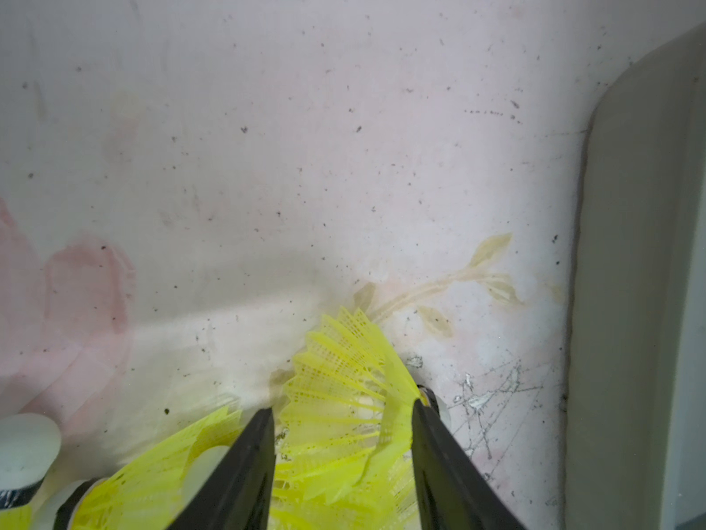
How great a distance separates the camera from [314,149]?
0.436ft

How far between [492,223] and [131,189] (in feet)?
0.559

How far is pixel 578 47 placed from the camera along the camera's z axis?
15.8 cm

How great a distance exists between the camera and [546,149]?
16.3cm

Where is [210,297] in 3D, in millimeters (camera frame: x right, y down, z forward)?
(-64, 13, 131)

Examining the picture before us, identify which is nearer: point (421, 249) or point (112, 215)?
point (112, 215)

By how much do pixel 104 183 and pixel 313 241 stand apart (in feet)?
0.282

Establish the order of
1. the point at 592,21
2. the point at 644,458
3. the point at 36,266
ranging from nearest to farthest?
the point at 36,266 < the point at 644,458 < the point at 592,21

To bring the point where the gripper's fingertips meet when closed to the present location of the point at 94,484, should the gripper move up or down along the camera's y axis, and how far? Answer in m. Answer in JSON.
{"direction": "down", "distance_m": 0.034}

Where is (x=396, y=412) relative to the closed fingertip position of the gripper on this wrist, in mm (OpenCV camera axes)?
(21, 11, 33)

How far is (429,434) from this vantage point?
0.082m

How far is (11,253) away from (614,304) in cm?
26.0

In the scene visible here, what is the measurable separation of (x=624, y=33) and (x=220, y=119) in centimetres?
21.6

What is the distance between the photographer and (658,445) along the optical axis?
12.7 centimetres

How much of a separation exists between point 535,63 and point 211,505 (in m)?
0.210

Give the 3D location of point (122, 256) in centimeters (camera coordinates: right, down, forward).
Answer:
(-9.5, -0.3, 12.0)

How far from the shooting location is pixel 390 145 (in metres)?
0.141

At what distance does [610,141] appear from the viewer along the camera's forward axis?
0.482 ft

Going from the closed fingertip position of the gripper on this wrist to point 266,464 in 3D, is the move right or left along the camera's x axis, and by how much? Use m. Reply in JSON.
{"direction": "left", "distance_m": 0.022}

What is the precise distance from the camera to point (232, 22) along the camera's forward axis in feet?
0.385

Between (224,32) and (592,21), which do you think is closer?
(224,32)

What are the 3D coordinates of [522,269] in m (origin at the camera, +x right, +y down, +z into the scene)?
(0.095, 0.002, 0.171)

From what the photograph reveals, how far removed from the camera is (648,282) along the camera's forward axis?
12.8 centimetres

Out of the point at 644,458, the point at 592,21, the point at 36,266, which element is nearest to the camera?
the point at 36,266

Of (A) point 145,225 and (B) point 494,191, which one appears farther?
(B) point 494,191

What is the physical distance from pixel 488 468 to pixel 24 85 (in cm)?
28.1

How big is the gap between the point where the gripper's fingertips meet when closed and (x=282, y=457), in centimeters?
6.0
